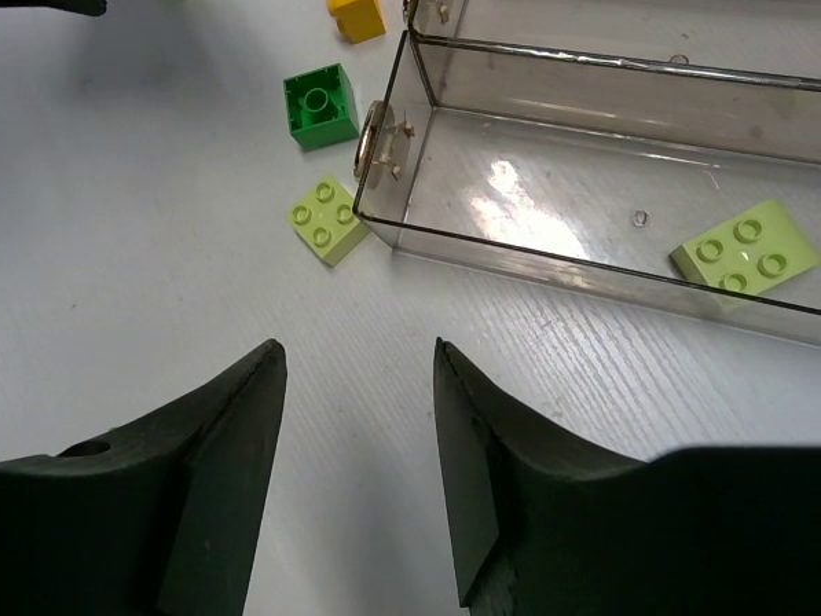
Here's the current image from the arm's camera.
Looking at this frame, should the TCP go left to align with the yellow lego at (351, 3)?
Yes
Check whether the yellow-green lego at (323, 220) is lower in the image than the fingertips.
No
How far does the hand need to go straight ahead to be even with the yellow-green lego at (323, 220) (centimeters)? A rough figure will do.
About 11 cm
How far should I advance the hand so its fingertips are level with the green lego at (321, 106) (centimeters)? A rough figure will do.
About 17 cm
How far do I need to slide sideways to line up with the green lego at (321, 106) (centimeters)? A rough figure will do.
Left 3 cm
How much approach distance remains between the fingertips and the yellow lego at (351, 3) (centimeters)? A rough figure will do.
About 20 cm
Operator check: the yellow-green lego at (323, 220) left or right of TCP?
Left
